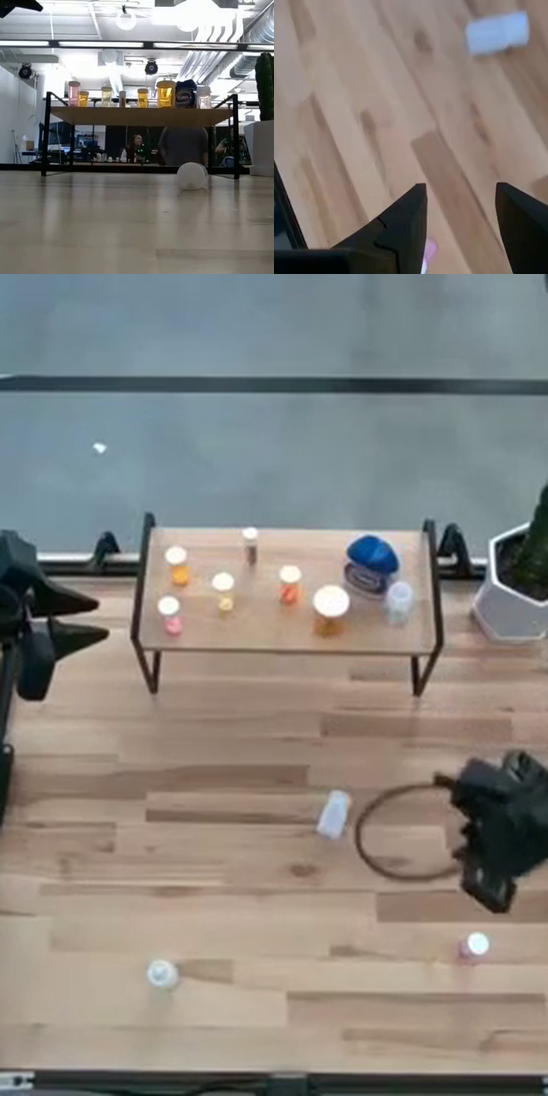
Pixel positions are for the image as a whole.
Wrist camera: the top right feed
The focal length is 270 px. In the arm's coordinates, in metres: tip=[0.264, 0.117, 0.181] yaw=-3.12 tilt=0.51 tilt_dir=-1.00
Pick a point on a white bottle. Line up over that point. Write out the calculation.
White bottle: pixel (498, 33)
Where the gripper would land: (497, 176)
Offset right in the picture ≈ 0.003 m
Offset up in the picture ≈ 0.147 m
Picture right, in the arm's axes = (cos(yaw), sin(yaw)) = (cos(-3.12), sin(-3.12)) = (-1.000, -0.022)
Picture up, in the arm's axes = (-sin(yaw), cos(yaw)) = (0.022, -1.000)
Move = offset right · picture right + offset up · picture up = 0.003 · (-1.000, -0.022) + 0.147 · (0.022, -1.000) = (0.000, -0.147) m
Target = tip + move = (0.264, 0.117) + (0.000, -0.147) = (0.264, -0.030) m
Length of the move = √(0.000² + (-0.147)²) = 0.147 m
Lined up before the move (within 0.02 m)? 0.147 ≥ 0.02, so no
